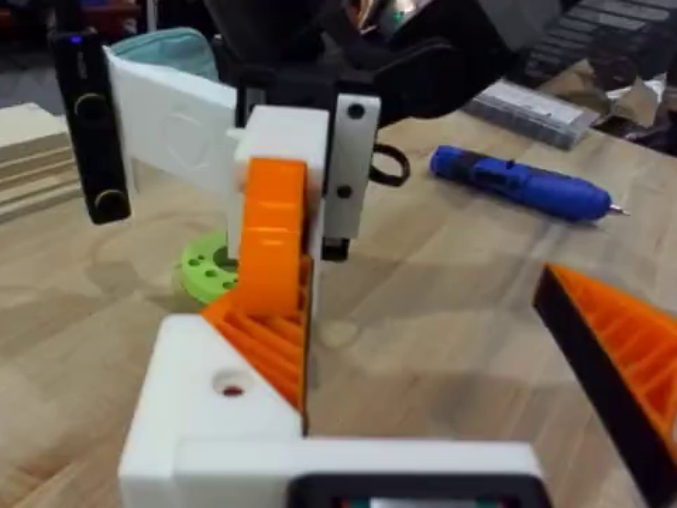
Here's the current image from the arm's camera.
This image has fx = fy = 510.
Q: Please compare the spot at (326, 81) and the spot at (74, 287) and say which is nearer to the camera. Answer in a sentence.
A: Looking at the spot at (326, 81) and the spot at (74, 287), what sits nearer the lens is the spot at (326, 81).
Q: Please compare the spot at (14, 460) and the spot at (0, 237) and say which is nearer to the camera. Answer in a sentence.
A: Looking at the spot at (14, 460) and the spot at (0, 237), what sits nearer the lens is the spot at (14, 460).
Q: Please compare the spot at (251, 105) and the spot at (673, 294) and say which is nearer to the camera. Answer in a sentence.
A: Looking at the spot at (251, 105) and the spot at (673, 294), what sits nearer the lens is the spot at (251, 105).
